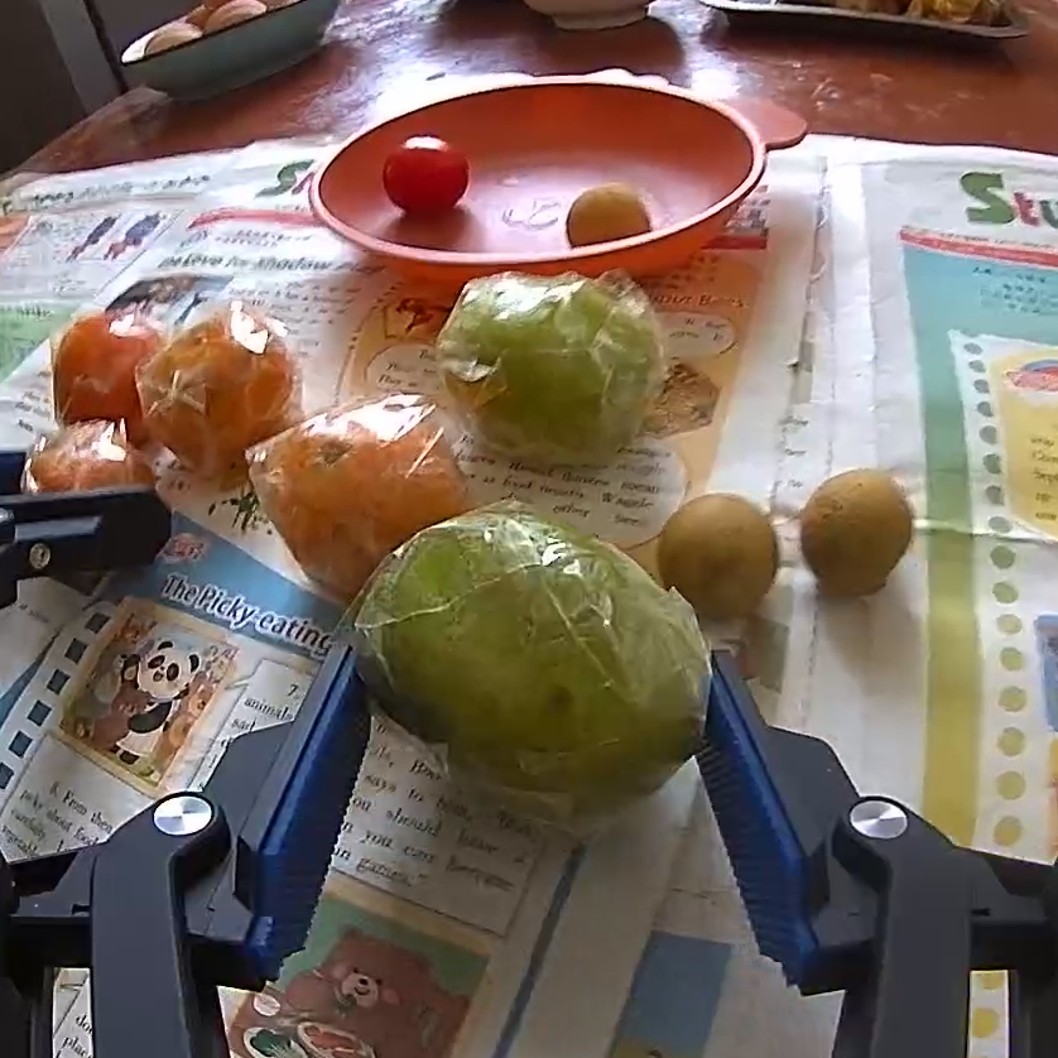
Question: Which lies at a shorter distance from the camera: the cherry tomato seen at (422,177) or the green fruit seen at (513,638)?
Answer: The green fruit.

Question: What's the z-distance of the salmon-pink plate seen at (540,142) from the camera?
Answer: 28.7 cm.

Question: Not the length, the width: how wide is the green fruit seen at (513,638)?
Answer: 5.2 cm.

